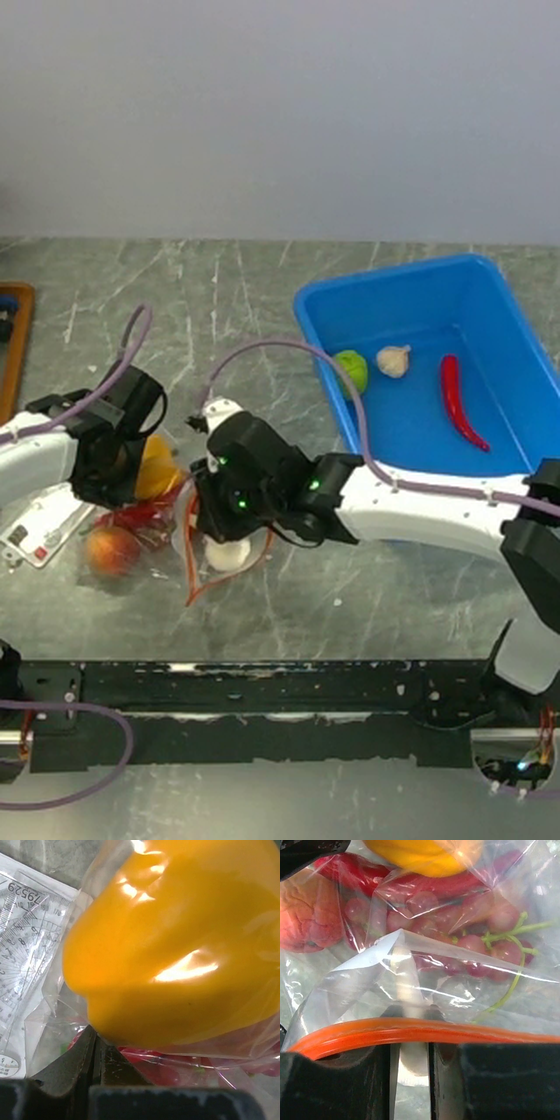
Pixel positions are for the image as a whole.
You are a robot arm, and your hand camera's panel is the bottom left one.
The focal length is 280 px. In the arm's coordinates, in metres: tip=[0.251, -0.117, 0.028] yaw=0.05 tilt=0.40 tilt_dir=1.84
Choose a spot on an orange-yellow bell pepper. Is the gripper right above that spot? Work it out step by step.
Orange-yellow bell pepper: pixel (193, 937)
Where the gripper would land: (103, 1007)
Error right in the picture ≈ 0.034 m
Error up in the picture ≈ 0.061 m
Picture right, in the arm's axes = (cos(yaw), sin(yaw)) = (cos(0.05), sin(0.05)) = (0.999, 0.050)
Picture up, in the arm's axes = (-sin(yaw), cos(yaw)) = (-0.050, 0.999)
Move = error right × picture right + error up × picture up = 0.034 × (0.999, 0.050) + 0.061 × (-0.050, 0.999) = (0.031, 0.063) m
Target = tip + move = (0.251, -0.117) + (0.031, 0.063) = (0.282, -0.054) m
Length of the move = √(0.031² + 0.063²) = 0.070 m
Lined up (within 0.02 m)? 0.070 ≥ 0.02, so no
